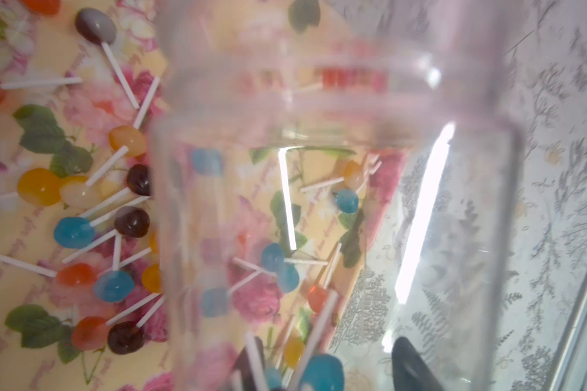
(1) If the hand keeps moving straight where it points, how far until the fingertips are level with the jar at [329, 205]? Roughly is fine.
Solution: ~8 centimeters
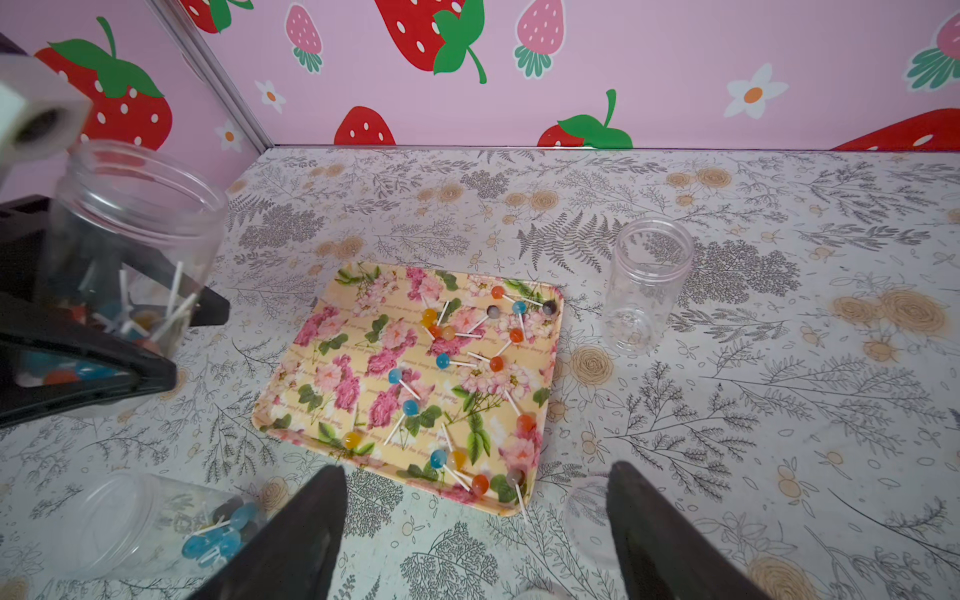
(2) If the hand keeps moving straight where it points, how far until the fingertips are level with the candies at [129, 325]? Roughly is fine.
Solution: ~7 centimeters
